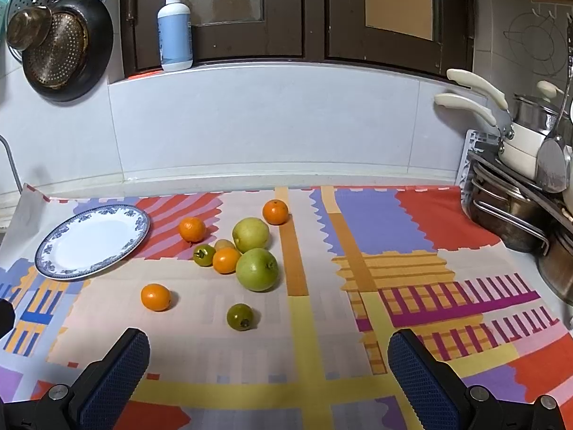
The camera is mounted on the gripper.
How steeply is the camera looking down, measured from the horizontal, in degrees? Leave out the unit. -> 30
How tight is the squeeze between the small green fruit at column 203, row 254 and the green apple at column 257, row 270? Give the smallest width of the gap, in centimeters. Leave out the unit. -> 5
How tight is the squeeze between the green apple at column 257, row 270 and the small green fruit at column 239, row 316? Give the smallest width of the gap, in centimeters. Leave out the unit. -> 4
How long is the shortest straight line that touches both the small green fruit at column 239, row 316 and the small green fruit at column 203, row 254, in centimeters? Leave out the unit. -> 10
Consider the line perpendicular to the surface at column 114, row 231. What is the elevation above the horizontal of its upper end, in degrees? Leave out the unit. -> 87
